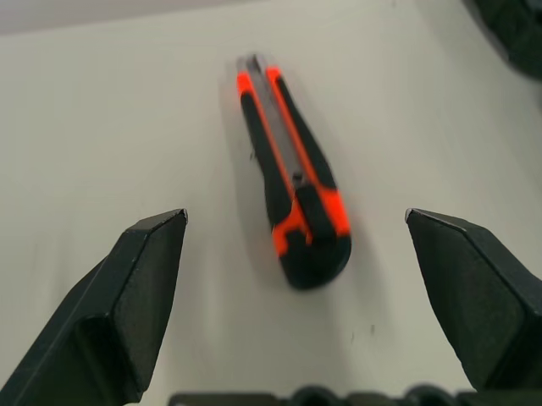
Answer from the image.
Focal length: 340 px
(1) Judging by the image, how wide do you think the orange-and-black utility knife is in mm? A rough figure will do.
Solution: 29mm
